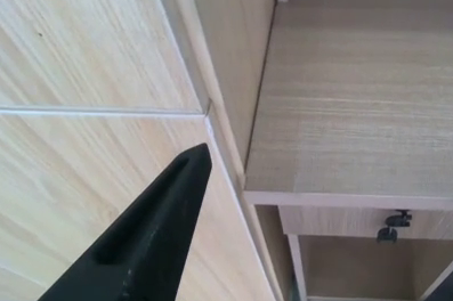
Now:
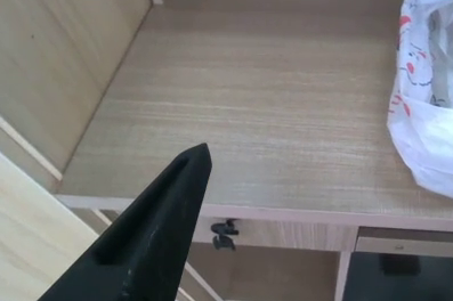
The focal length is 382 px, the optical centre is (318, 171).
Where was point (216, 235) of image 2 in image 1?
[386, 228]
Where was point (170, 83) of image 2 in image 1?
[322, 79]
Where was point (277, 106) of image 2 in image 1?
[435, 100]
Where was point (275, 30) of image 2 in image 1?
[406, 25]
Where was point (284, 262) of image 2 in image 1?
[360, 257]
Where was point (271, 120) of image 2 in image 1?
[432, 113]
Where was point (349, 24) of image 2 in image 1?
out of view
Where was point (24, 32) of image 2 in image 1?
[234, 29]
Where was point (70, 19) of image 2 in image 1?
[249, 17]
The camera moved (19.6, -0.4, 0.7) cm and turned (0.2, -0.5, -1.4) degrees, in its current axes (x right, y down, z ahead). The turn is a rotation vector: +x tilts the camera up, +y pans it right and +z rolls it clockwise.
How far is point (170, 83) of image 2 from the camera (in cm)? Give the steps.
Match in image 1: (322, 79)
Lens distortion: small
Corrected for the turn = (322, 79) rotated by (-0.2, 0.5, 1.4) degrees = (328, 81)
Shift in x = 328 − 170 = 158 px
Pixels from centre = 328 − 318 = 10 px
Depth = (focal length × move right − pixels from centre × move ahead) ÷ shift = (382 × 19.6 − 10 × 0.7) ÷ 158 = (7487.2 − 7) ÷ 158 = 7480.2 ÷ 158 = 47.3 cm
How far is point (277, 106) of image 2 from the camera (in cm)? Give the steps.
Match in image 1: (435, 100)
Lens distortion: small
Corrected for the turn = (435, 100) rotated by (-0.2, 0.5, 1.4) degrees = (440, 104)
Shift in x = 440 − 277 = 163 px
Pixels from centre = 440 − 318 = 122 px
Depth = (focal length × move right − pixels from centre × move ahead) ÷ shift = (382 × 19.6 − 122 × 0.7) ÷ 163 = (7487.2 − 85.4) ÷ 163 = 7401.8 ÷ 163 = 45.4 cm
